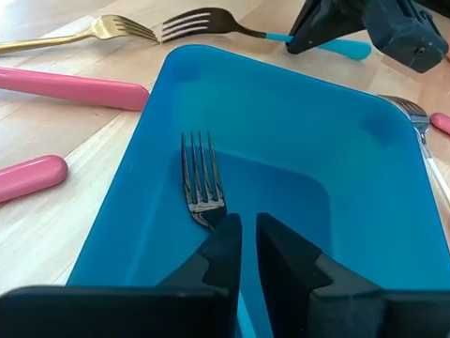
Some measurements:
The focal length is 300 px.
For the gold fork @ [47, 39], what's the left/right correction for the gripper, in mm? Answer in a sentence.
The side offset from the fingertips to the gold fork @ [47, 39] works out to 135 millimetres left.
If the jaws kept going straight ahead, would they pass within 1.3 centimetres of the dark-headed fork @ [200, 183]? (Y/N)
N
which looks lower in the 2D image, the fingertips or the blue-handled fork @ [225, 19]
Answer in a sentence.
In the 2D image, the fingertips appear lower than the blue-handled fork @ [225, 19].
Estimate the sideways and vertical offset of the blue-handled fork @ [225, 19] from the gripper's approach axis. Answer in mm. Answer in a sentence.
Aligning the claw with the blue-handled fork @ [225, 19] in the gripper's own frame takes 4 millimetres left and 93 millimetres up.
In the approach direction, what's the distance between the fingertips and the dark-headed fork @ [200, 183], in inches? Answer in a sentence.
Moving straight along its axis, the tool tip reaches the level of the dark-headed fork @ [200, 183] after 2.8 inches.
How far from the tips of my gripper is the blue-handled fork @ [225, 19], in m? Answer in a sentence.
From the fingertips, the distance to the blue-handled fork @ [225, 19] comes to 0.232 metres.
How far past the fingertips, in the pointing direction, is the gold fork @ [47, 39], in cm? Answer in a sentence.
Moving straight along its axis, the tool tip reaches the level of the gold fork @ [47, 39] after 14.1 centimetres.
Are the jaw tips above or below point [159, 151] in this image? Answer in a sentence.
The jaw tips appear below point [159, 151] in the image.
